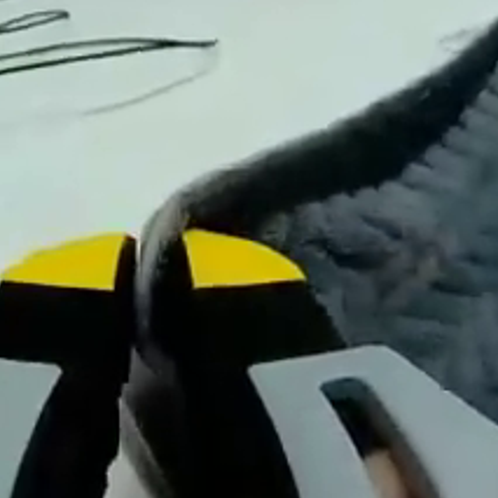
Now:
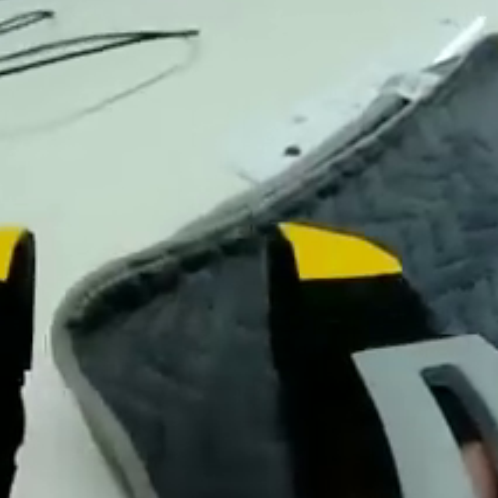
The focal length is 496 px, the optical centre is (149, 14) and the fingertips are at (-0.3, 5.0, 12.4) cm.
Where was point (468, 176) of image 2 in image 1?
[472, 192]
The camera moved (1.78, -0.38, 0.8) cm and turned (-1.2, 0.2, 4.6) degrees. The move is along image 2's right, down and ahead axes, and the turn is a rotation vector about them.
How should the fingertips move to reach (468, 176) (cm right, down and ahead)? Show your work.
Same point in image 1: (472, 192)
Lens distortion: too large to triangulate
Depth ≈ 19.9 cm
Right of the camera ≈ 15.8 cm
Down from the camera ≈ 8.0 cm
Offset = (right, down, depth) - fingertips = (15.8, 8.0, 19.9) - (-0.3, 5.0, 12.4) = (16.1, 3.0, 7.5) cm
Would closing now pinch that exact spot? no
